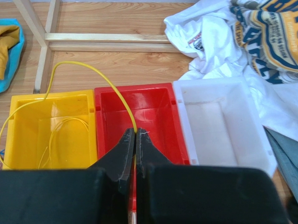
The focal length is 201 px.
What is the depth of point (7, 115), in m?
0.362
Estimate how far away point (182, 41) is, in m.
0.378
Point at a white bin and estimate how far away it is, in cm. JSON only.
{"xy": [214, 126], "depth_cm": 36.9}
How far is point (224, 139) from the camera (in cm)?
35.9
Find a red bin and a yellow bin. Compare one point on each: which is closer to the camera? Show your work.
Red bin: pixel (153, 107), depth ≈ 37.3 cm
Yellow bin: pixel (50, 95), depth ≈ 29.5 cm
Depths: 29.5 < 37.3
Answer: yellow bin
